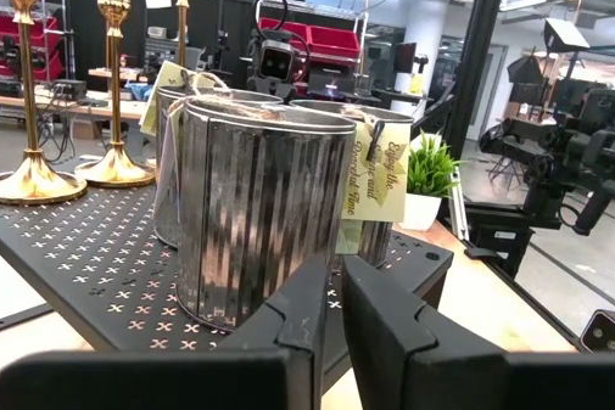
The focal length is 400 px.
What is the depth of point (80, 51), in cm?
415.5
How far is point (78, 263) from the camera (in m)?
0.205
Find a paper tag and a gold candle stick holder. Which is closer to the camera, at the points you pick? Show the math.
Paper tag: at (375, 194), depth ≈ 20.7 cm
Gold candle stick holder: at (34, 185), depth ≈ 27.2 cm
Compare the depths: 20.7 < 27.2
Closer: paper tag
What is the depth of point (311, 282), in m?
0.086
